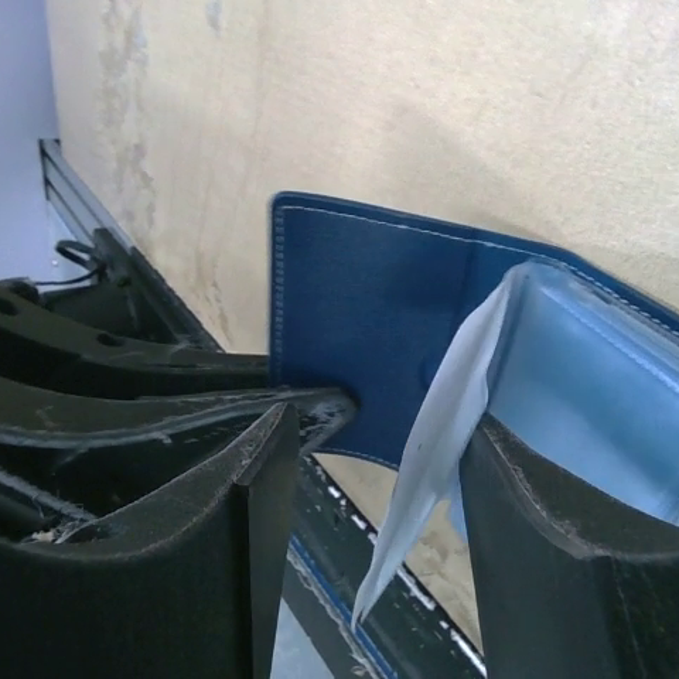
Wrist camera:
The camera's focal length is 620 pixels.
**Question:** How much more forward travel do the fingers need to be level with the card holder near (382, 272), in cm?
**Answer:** 4.8

